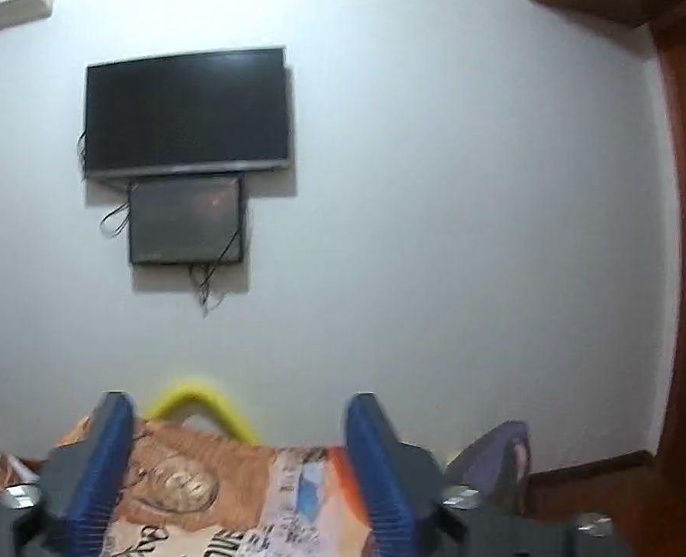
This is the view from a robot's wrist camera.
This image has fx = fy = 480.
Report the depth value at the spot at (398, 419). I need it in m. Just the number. 1.70
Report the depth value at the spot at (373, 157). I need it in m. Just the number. 1.64
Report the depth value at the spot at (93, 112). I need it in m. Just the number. 1.44
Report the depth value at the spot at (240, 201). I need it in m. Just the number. 1.52
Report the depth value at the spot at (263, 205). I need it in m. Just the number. 1.60
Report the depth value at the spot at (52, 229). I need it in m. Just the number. 1.51
